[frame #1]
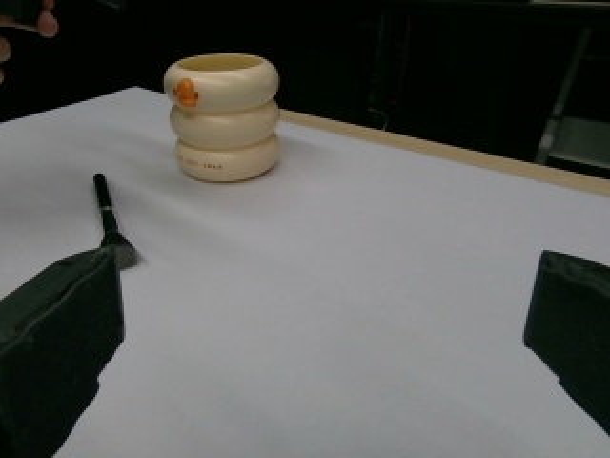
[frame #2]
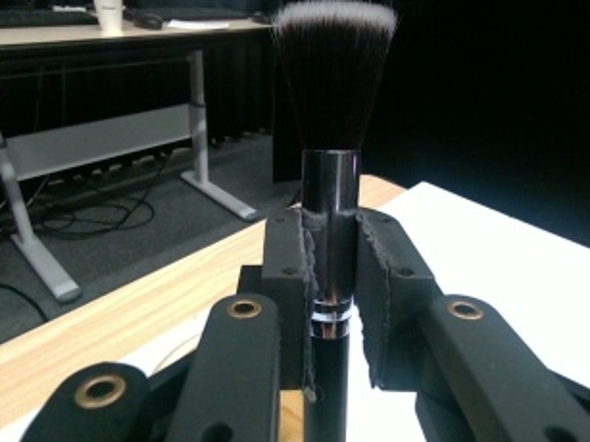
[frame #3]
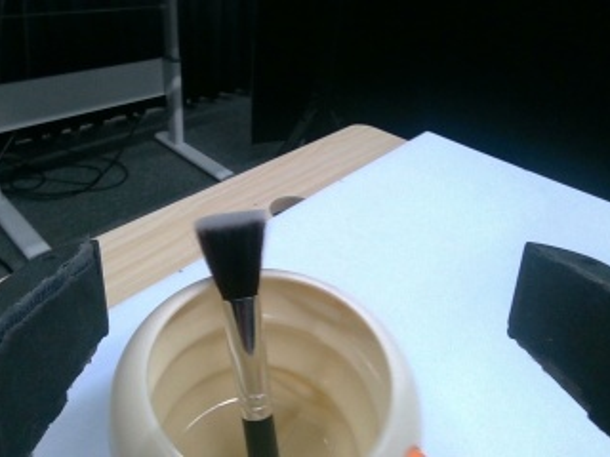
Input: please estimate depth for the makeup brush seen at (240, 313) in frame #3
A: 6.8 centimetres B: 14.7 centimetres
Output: B
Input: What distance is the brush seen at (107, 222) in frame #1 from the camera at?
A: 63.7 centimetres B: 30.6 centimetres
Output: B
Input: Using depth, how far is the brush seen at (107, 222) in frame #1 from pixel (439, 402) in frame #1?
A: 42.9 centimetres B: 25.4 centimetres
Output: B
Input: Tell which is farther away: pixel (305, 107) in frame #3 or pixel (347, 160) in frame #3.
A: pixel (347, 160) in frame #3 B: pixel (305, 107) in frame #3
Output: B
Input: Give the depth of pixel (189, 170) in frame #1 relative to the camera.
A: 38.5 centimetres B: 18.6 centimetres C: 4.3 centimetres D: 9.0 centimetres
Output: A
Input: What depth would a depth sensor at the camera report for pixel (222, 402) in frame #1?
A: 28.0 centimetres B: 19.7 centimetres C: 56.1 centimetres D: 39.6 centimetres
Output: B
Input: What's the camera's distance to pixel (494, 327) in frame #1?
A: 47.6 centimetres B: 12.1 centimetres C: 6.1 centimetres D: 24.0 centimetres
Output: D
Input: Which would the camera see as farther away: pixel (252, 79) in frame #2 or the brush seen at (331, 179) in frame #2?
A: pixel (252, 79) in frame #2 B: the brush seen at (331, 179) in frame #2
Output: A
